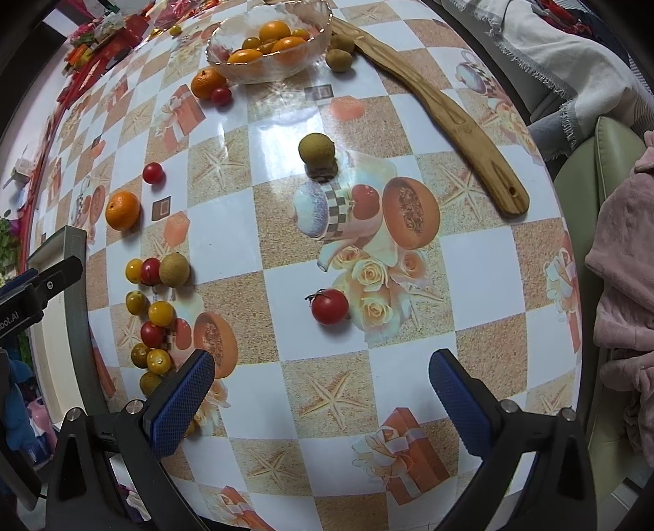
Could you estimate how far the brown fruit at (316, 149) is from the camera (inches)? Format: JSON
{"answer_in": 6.3}
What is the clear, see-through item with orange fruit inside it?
It is a clear glass bowl.
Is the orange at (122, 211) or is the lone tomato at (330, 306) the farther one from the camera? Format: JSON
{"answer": "orange"}
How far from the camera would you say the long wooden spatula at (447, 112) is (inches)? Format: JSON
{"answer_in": 6.4}
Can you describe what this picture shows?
A robot gripper reaches over a table with a checkered, patterned cover, where tomatoes, kiwi-like fruits, oranges, a glass bowl and a long wooden utensil are laid out.
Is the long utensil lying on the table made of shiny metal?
No, it is wooden.
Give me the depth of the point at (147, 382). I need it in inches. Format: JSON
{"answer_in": 6.3}
